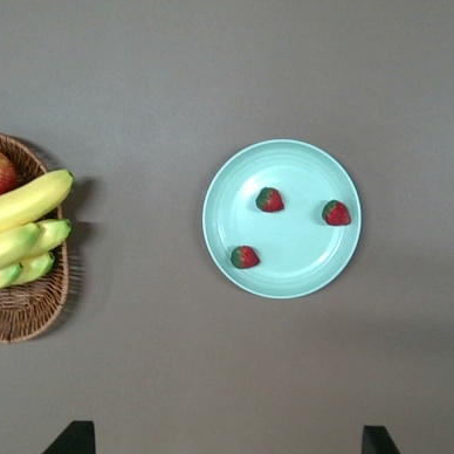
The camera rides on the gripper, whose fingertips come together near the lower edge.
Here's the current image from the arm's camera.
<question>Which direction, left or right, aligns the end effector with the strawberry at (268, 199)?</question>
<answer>My answer: right.</answer>
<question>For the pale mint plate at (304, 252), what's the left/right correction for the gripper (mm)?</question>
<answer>Estimate: 71 millimetres right.</answer>
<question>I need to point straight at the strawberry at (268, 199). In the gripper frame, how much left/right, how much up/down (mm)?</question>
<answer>It's 23 millimetres right and 126 millimetres up in the gripper's frame.</answer>
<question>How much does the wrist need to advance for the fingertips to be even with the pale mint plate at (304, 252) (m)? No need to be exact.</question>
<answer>Roughly 0.43 metres.</answer>
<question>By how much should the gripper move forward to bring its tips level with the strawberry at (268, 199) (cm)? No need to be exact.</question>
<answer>I'd say 41 centimetres.</answer>
